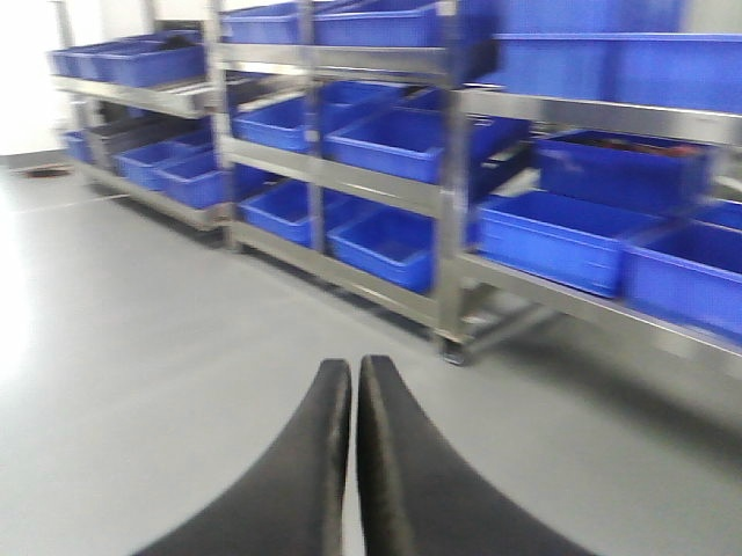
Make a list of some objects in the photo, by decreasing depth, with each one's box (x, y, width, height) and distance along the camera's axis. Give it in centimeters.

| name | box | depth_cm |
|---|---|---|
| blue plastic bin | [232, 164, 42, 39] | 267.7 |
| blue plastic bin | [155, 152, 72, 58] | 266.4 |
| blue plastic bin | [233, 82, 167, 70] | 263.7 |
| blue plastic bin | [239, 180, 133, 67] | 262.7 |
| blue plastic bin | [329, 207, 105, 86] | 225.2 |
| blue plastic bin | [223, 0, 134, 44] | 216.0 |
| blue plastic bin | [327, 109, 203, 74] | 215.1 |
| metal shelving rack | [208, 0, 255, 330] | 171.5 |
| blue plastic bin | [537, 131, 176, 83] | 163.2 |
| blue plastic bin | [480, 191, 180, 107] | 149.5 |
| blue plastic bin | [478, 34, 143, 67] | 147.7 |
| blue plastic bin | [626, 224, 116, 118] | 129.5 |
| metal shelving rack | [442, 88, 300, 291] | 124.7 |
| blue plastic bin | [611, 35, 131, 79] | 121.6 |

